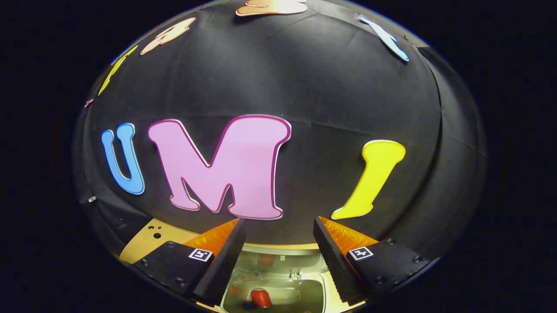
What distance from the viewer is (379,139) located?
0.254m

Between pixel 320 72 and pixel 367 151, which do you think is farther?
pixel 367 151

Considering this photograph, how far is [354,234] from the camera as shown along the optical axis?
0.298ft

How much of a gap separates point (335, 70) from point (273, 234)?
548 mm

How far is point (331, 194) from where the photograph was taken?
12.61 inches

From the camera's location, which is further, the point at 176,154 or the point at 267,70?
the point at 176,154

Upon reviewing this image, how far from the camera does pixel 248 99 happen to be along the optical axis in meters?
0.223

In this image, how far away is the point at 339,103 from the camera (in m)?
0.226

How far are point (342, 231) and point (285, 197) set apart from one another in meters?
0.221

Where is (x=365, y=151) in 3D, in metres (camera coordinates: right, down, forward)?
(0.192, -0.024, 0.263)

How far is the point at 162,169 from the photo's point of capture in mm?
271

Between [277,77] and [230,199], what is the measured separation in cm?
32.0

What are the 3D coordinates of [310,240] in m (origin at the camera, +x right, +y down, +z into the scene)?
(0.125, 0.345, 0.448)

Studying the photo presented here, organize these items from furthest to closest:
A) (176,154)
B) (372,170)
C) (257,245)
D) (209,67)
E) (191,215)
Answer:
(257,245) > (191,215) > (372,170) > (176,154) > (209,67)

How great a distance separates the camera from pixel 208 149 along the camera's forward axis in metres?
0.256

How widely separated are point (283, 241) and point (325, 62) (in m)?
0.620

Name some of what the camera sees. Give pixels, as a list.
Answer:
- red pop can [260,298]

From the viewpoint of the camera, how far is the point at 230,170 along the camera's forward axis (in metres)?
0.277
